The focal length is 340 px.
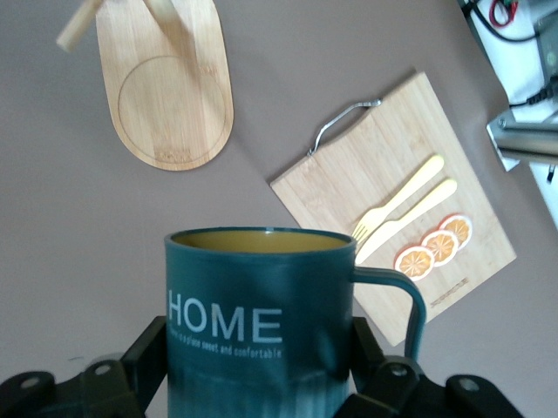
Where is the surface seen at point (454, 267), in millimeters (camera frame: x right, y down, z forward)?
(260, 83, 506)

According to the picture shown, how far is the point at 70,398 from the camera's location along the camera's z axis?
10.1 cm

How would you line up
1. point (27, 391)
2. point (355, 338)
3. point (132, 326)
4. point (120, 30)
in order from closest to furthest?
point (27, 391), point (355, 338), point (120, 30), point (132, 326)

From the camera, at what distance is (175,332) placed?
0.392ft

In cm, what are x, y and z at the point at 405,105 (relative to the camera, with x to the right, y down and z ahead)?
(15.6, -13.5, 42.4)

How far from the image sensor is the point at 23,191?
15.53 inches

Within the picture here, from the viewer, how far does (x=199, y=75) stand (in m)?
0.382

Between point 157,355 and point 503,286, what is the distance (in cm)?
59.3

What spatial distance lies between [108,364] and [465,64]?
1.659ft

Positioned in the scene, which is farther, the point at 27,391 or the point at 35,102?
the point at 35,102

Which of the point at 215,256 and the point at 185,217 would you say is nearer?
the point at 215,256

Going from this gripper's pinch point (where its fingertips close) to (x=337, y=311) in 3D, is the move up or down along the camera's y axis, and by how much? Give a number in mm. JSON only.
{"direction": "up", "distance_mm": 27}

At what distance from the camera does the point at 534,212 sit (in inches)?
20.56

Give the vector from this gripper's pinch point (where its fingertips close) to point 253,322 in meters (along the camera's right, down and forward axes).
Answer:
(0.001, -0.028, -0.058)

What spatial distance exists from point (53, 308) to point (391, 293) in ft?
1.529

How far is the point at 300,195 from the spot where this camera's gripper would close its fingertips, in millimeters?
285

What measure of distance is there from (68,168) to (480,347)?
2.257 ft

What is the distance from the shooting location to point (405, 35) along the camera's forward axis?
0.417 m

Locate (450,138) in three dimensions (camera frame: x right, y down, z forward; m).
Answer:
(0.224, -0.099, 0.446)

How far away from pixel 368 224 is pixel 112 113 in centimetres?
34.3

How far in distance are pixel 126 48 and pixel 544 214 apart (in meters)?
0.630

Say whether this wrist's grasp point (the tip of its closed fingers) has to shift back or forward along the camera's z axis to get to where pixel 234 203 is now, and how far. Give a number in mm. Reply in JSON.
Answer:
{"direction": "forward", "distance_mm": 275}

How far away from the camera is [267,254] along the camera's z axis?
0.105m

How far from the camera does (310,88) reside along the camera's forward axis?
1.364 ft

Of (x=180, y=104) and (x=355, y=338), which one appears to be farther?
(x=180, y=104)

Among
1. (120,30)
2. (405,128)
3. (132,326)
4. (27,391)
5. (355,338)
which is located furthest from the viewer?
(132,326)

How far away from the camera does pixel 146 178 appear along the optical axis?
16.27 inches
